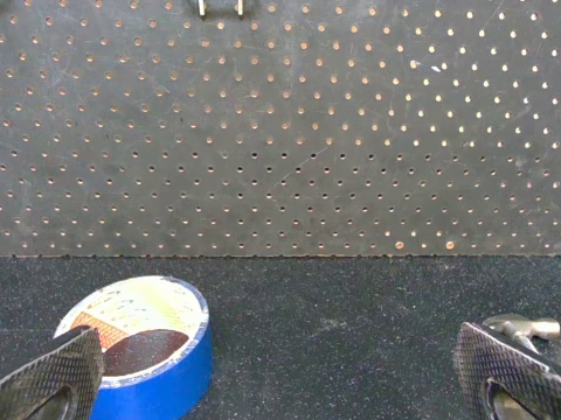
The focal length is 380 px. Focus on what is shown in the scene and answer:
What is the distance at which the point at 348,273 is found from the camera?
0.359m

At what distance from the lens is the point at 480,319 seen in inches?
12.31

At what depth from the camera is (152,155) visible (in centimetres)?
33.3

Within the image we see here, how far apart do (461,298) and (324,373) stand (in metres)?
0.150

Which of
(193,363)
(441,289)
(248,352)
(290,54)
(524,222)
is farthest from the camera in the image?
(524,222)

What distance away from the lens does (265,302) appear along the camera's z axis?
1.060 ft

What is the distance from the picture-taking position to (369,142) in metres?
0.335

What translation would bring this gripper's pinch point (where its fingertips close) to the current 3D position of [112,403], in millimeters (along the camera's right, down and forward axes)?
(-89, 71, 101)

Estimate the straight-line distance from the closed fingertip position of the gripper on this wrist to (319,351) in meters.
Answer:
0.198

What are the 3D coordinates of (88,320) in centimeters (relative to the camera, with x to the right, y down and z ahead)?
(-12.4, 7.1, 24.5)

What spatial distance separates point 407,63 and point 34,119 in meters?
0.311

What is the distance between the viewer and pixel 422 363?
27.4cm

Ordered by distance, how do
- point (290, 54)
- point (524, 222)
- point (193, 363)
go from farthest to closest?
1. point (524, 222)
2. point (290, 54)
3. point (193, 363)

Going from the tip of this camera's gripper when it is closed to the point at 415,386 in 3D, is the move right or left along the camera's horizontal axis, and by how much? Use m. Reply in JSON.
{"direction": "right", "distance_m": 0.091}

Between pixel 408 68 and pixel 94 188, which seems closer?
pixel 408 68

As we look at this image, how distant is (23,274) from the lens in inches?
13.71

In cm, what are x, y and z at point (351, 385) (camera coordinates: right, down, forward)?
(4.8, 11.9, 25.7)

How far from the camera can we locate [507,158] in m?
0.344

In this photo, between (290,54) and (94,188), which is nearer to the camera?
(290,54)

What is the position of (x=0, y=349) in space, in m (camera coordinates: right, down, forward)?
(-0.205, 0.102, 0.276)

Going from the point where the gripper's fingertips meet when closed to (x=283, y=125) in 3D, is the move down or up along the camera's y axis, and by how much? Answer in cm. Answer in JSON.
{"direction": "up", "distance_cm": 10.3}

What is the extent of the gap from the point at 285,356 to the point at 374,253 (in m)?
0.150

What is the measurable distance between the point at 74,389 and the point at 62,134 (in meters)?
0.296

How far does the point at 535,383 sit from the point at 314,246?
30.6cm

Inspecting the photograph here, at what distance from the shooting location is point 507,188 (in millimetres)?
357

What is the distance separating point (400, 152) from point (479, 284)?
14.3cm

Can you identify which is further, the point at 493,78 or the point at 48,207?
the point at 48,207
